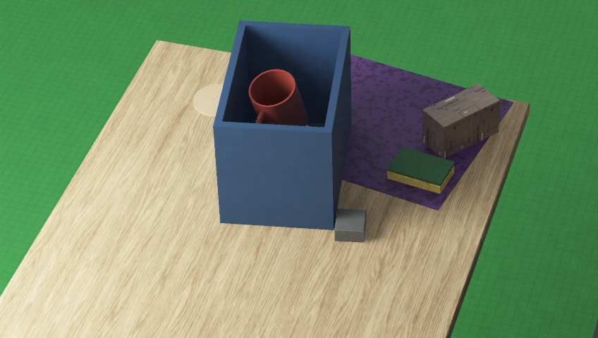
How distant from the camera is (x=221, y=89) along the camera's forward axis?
365.7 centimetres

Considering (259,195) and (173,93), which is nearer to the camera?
(259,195)

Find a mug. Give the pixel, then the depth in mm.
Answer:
(277,99), 3407 mm

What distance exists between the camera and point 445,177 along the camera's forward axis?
341.4 cm

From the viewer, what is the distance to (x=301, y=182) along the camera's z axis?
10.792 ft

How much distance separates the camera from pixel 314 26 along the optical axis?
3.437 metres

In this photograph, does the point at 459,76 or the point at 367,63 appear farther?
the point at 459,76

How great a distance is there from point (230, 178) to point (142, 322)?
0.298 metres

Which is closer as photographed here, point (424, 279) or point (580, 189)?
point (424, 279)

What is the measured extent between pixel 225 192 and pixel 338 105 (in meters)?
0.246

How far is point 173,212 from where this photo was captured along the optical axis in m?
3.402

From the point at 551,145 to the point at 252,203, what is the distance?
66.51 inches

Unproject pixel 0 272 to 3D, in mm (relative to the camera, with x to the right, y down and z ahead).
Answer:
(-707, 244, 4563)

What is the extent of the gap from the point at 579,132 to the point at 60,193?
4.323ft

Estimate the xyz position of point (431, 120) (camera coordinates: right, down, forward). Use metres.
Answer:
(0.239, -0.088, 3.466)

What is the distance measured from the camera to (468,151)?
11.496ft

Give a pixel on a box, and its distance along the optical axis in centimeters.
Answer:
[460, 120], 345.7 centimeters

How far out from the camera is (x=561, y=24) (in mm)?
5246

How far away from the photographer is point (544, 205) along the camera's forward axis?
15.382 feet
